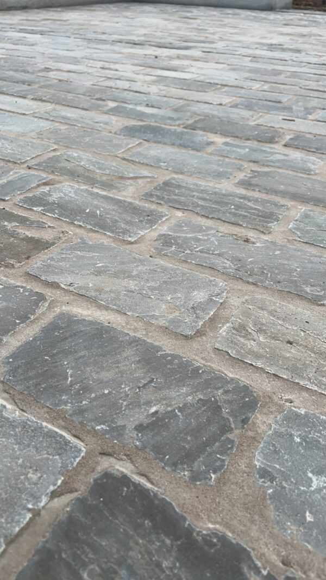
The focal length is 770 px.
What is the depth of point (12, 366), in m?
0.67
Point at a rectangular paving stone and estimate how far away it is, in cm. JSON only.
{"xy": [135, 285], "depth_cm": 77.8}
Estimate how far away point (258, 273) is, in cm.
80.5
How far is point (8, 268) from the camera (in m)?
0.79
